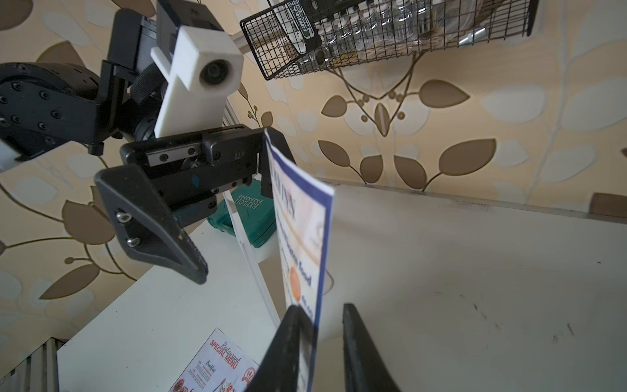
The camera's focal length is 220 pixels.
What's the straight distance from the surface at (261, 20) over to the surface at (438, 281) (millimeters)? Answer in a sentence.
The real-world distance between the surface at (261, 20) and the surface at (438, 281) is approximately 510 millimeters.

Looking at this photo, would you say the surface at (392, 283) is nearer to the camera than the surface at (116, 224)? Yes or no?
no

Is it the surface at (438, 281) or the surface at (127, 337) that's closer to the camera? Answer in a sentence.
Out of the surface at (438, 281) and the surface at (127, 337), closest to the camera is the surface at (438, 281).

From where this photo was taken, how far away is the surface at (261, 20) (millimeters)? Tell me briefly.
The surface at (261, 20) is at a depth of 369 millimeters.

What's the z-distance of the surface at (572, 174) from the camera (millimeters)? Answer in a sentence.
The surface at (572, 174) has a depth from the camera of 374 millimeters.

